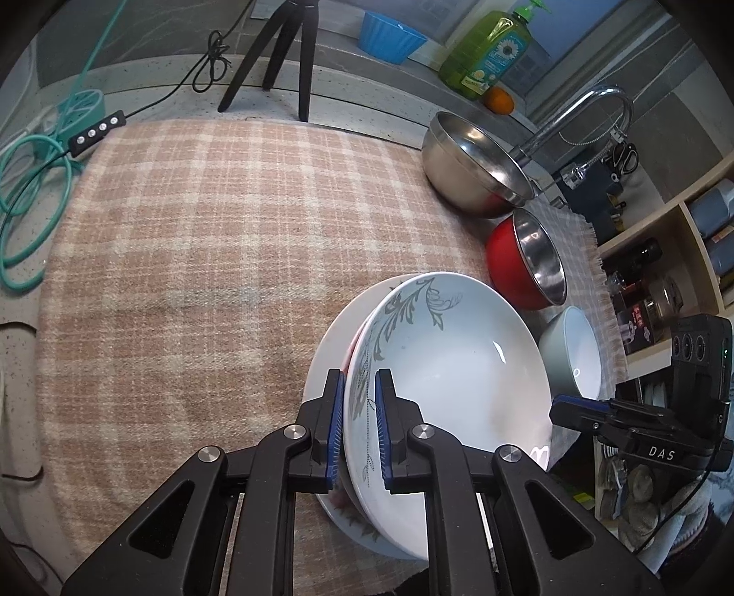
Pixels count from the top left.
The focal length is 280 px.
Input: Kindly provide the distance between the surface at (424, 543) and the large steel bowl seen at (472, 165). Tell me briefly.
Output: Around 11.2in.
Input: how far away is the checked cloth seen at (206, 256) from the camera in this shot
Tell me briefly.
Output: 6.3in.
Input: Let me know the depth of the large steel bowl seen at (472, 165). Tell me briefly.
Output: It's roughly 8.7in from the lens.
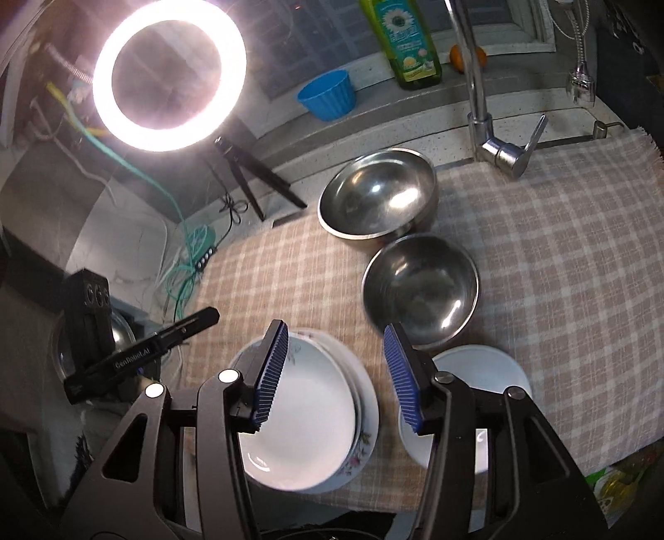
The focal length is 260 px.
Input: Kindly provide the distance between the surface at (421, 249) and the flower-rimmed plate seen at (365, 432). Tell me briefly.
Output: Around 7.4in.
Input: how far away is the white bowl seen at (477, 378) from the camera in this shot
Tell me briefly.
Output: 6.7in.
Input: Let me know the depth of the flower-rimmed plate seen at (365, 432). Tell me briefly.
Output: It's roughly 8.3in from the lens.
